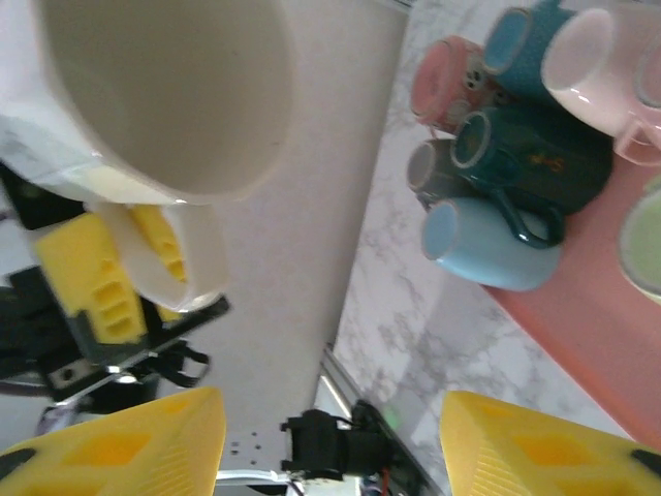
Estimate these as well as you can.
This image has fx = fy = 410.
(1) Where would the pink tray @ (589,317) land, bottom or top, once the image is given a quarter-turn counterclockwise?
Solution: top
(2) Is the white mug @ (146,100) the wrong answer to 'which is more to the left in this image, the white mug @ (146,100) or the pink mug @ (452,87)?'
Solution: no
(3) Is the x-value of the pink mug @ (452,87) larger than that of the white mug @ (146,100) in the image?
Solution: yes
(4) If you slide a sheet of paper down over the printed photo from its top edge, which of the green mug @ (540,162) or the pink mug @ (452,87) gets hidden first?
Solution: the pink mug
(5) A puck slides from the pink tray @ (589,317) horizontally toward the left border of the image. Will it go over the image's central vertical line?
Solution: yes
